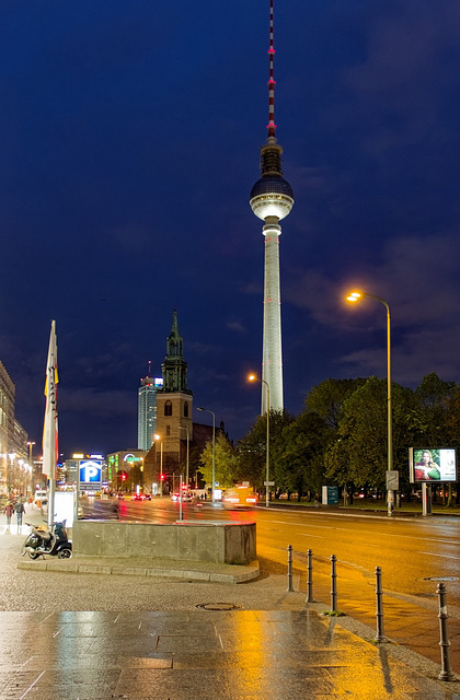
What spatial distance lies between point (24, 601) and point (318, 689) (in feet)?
20.7

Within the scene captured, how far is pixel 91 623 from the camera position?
9234 millimetres

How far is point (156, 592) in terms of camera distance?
11984mm

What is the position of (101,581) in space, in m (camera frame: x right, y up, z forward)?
(-2.39, -4.30, 13.28)

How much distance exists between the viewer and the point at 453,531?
92.8 feet

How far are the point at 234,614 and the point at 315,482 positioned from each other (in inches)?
2381

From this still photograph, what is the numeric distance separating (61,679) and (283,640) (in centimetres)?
272

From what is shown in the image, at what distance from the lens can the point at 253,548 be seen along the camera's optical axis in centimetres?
1623

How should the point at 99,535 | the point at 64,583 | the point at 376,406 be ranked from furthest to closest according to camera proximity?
1. the point at 376,406
2. the point at 99,535
3. the point at 64,583

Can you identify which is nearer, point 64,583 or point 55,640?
point 55,640

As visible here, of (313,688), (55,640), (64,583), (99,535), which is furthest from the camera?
(99,535)

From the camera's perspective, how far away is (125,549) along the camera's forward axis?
16.1 m

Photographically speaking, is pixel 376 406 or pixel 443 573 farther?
pixel 376 406

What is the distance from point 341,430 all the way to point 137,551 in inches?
1815

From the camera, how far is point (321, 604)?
36.2 ft

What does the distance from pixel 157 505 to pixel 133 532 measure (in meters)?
52.2

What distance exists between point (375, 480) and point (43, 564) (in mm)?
43620

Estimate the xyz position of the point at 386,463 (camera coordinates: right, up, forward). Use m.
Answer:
(11.81, -8.58, 54.09)

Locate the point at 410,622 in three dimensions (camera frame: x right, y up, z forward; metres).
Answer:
(2.53, -3.83, 10.03)

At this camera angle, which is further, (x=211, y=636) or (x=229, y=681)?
(x=211, y=636)

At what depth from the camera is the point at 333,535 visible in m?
25.8

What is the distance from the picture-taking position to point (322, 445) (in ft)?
234

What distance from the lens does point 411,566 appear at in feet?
54.8
